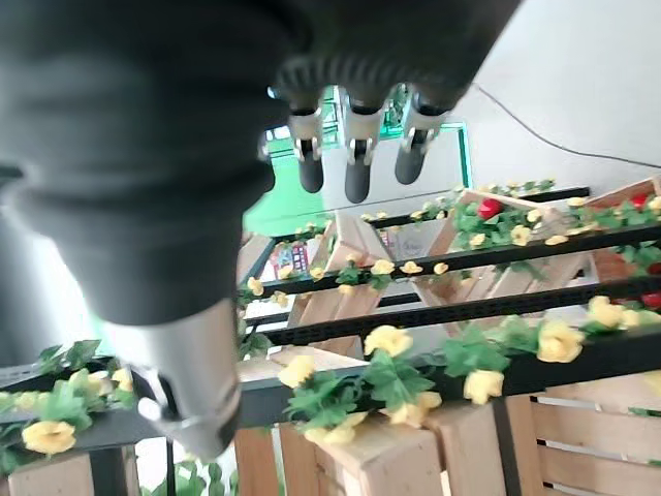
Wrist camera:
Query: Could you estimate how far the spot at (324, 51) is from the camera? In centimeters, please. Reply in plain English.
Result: In this image, the depth of the spot at (324, 51) is roughly 7.2cm.
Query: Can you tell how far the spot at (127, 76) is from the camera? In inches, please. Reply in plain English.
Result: The range from the camera to the spot at (127, 76) is 1.7in.
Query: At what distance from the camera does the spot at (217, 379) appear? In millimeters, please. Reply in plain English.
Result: Along the camera's viewing axis, the spot at (217, 379) is 85mm out.
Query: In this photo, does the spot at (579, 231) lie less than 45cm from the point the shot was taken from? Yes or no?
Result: no
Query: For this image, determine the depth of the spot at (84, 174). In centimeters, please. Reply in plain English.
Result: The z-distance from the camera to the spot at (84, 174) is 5.0cm.
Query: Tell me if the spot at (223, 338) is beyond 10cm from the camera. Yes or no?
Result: no
